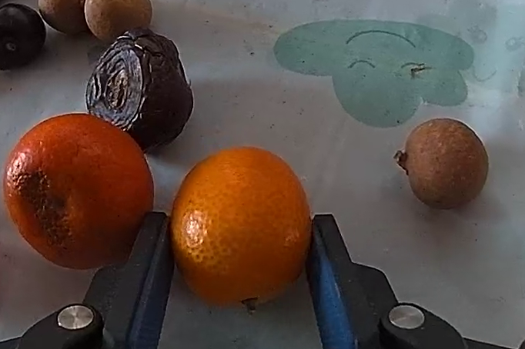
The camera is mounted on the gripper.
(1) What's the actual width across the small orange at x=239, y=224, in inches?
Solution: 1.3 inches
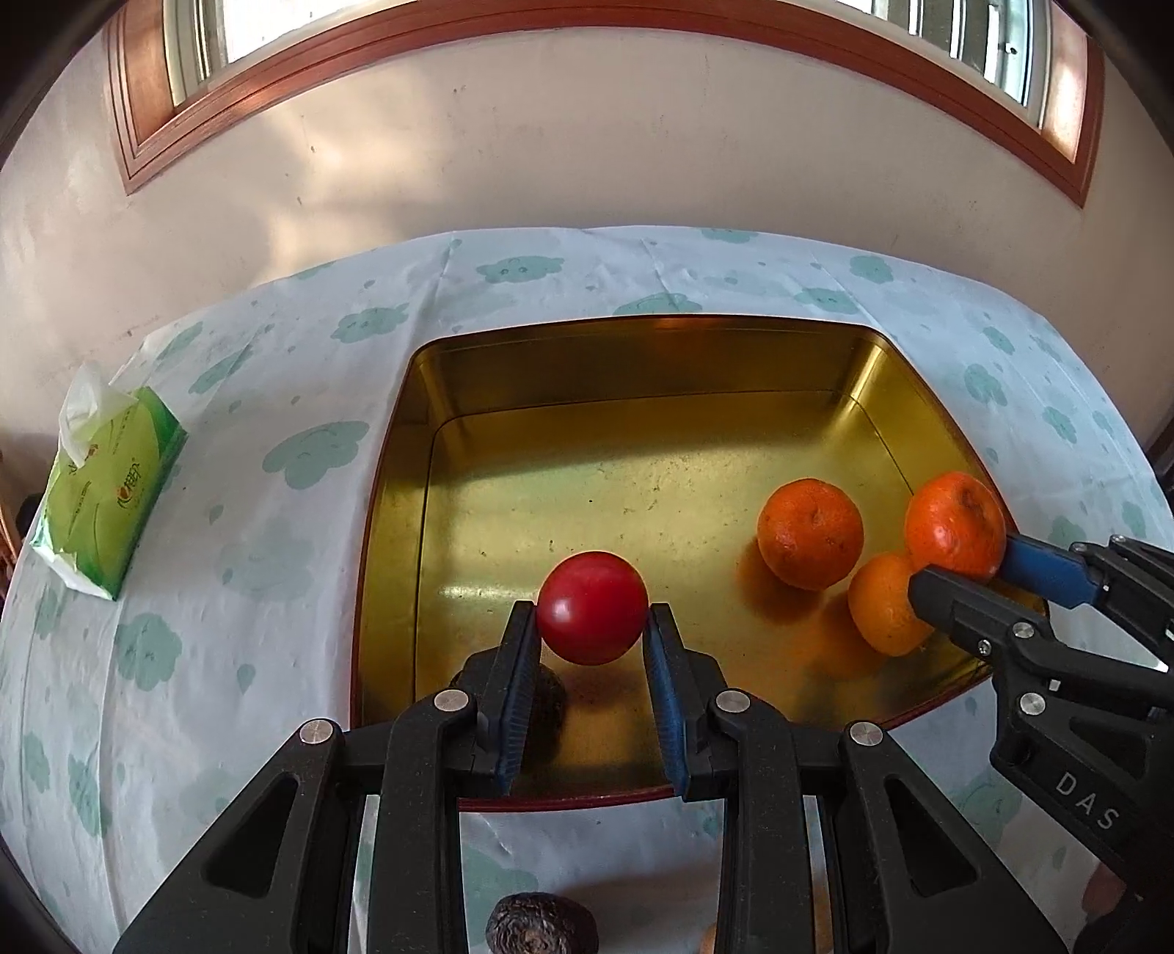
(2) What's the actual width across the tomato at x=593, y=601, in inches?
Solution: 1.1 inches
